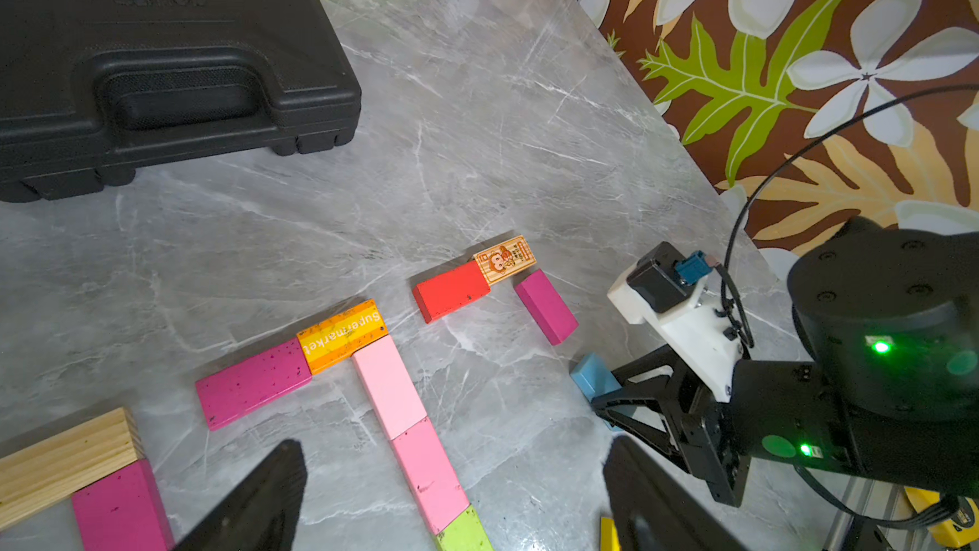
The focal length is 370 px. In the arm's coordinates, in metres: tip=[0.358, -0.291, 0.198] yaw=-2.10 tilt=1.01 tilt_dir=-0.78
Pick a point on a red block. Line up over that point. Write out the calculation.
Red block: pixel (451, 289)
Spot straight below the gripper: (352, 464)
Gap right in the picture ≈ 0.063 m
Gap up in the picture ≈ 0.118 m
Picture right, in the arm's axes = (cos(yaw), sin(yaw)) = (cos(-2.10), sin(-2.10)) = (-0.505, -0.863)
Picture up, in the arm's axes = (-sin(yaw), cos(yaw)) = (0.863, -0.505)
Move = gap right × picture right + gap up × picture up = 0.063 × (-0.505, -0.863) + 0.118 × (0.863, -0.505) = (0.070, -0.114) m
New position = tip + move = (0.358, -0.291) + (0.070, -0.114) = (0.428, -0.405) m
Length of the move = √(0.070² + (-0.114)²) = 0.134 m
Lined up to begin with (within 0.02 m)? 0.134 ≥ 0.02, so no
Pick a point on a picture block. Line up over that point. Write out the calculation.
Picture block: pixel (505, 259)
Spot straight below the gripper: (352, 464)
Gap right in the picture ≈ 0.115 m
Gap up in the picture ≈ 0.152 m
Picture right, in the arm's axes = (cos(yaw), sin(yaw)) = (cos(-2.10), sin(-2.10)) = (-0.505, -0.863)
Picture up, in the arm's axes = (-sin(yaw), cos(yaw)) = (0.863, -0.505)
Move = gap right × picture right + gap up × picture up = 0.115 × (-0.505, -0.863) + 0.152 × (0.863, -0.505) = (0.073, -0.176) m
New position = tip + move = (0.358, -0.291) + (0.073, -0.176) = (0.431, -0.467) m
Length of the move = √(0.073² + (-0.176)²) = 0.191 m
Lined up to begin with (within 0.02 m)? 0.191 ≥ 0.02, so no
